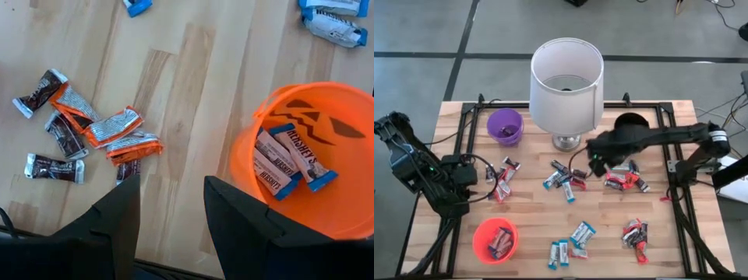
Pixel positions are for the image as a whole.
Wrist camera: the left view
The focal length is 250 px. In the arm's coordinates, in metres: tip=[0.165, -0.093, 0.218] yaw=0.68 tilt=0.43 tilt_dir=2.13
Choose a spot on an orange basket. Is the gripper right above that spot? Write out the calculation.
Orange basket: pixel (354, 182)
Spot straight below the gripper: (149, 170)
Offset right in the image ~ 0.220 m
Offset up in the image ~ -0.014 m
Image right, in the arm's axes = (cos(yaw), sin(yaw)) = (cos(0.68), sin(0.68)) = (0.778, 0.629)
Image up, in the arm's axes = (-sin(yaw), cos(yaw)) = (-0.629, 0.778)
Move = offset right * image right + offset up * image up = 0.220 * (0.778, 0.629) + (-0.014) * (-0.629, 0.778) = (0.180, 0.127) m
New position = tip + move = (0.165, -0.093) + (0.180, 0.127) = (0.345, 0.034) m
Length of the move = sqrt(0.180**2 + 0.127**2) = 0.220 m
Lined up (within 0.02 m)? 0.220 >= 0.02, so no
